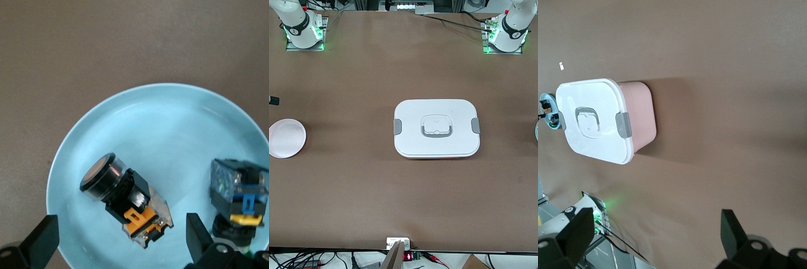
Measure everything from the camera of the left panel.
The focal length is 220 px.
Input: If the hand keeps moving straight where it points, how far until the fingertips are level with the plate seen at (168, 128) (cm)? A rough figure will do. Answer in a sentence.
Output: The forward distance from the fingertips along the tool axis to the plate seen at (168, 128) is 2 centimetres.
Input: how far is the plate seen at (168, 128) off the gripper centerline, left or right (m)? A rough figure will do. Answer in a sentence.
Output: The arm's lateral step to align the jaws with the plate seen at (168, 128) is 0.04 metres to the right.
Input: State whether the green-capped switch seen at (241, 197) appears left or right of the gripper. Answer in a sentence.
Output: Relative to my fingers, the green-capped switch seen at (241, 197) is on my right.
